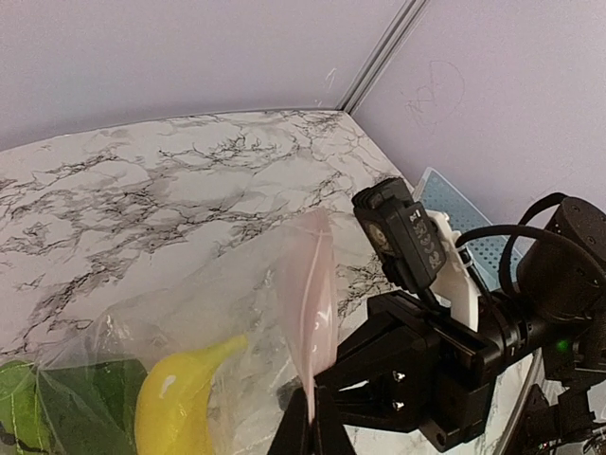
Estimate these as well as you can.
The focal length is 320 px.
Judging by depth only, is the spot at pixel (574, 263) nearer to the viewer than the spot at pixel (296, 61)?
Yes.

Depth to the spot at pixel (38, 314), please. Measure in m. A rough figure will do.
0.22

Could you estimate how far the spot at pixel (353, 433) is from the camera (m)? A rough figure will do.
0.30

